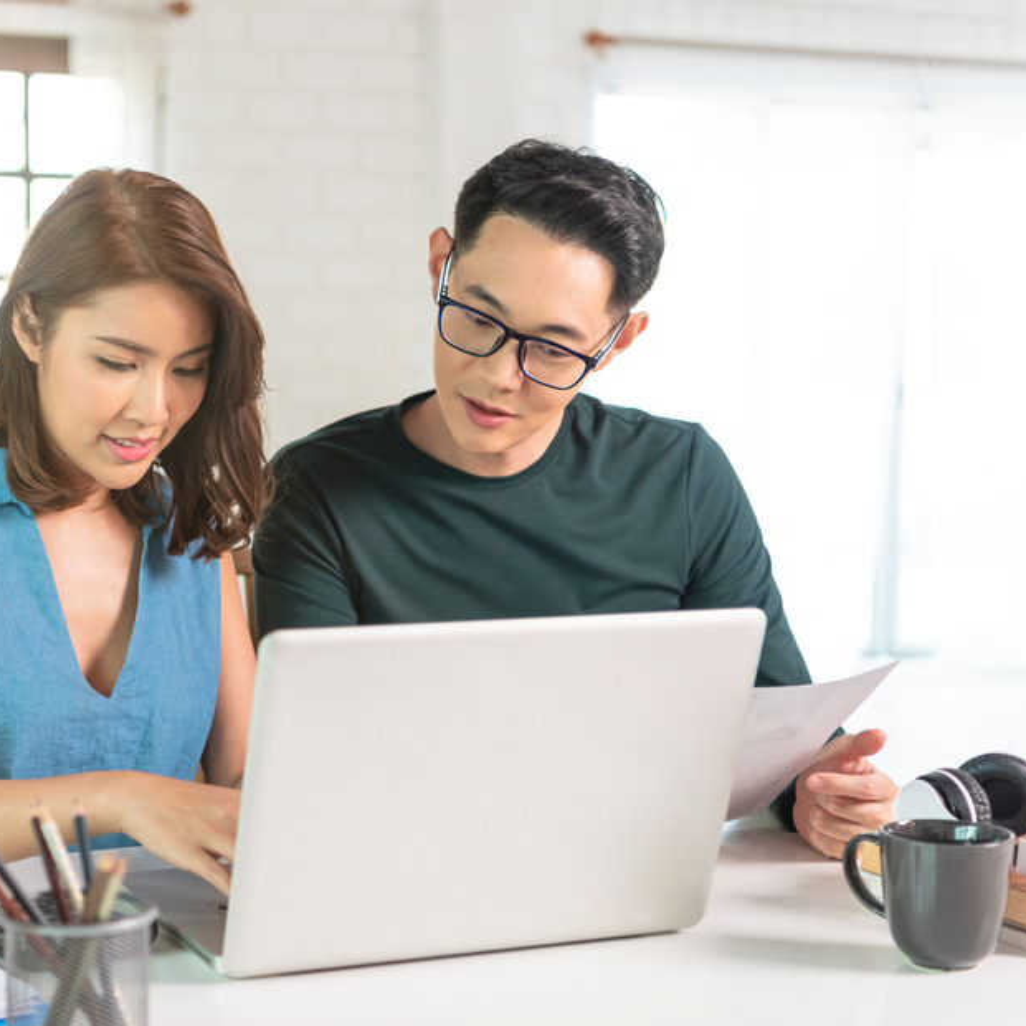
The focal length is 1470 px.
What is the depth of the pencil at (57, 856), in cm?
77.6
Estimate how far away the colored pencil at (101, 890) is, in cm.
72.6
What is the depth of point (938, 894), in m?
0.97
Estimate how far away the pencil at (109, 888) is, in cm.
71.7
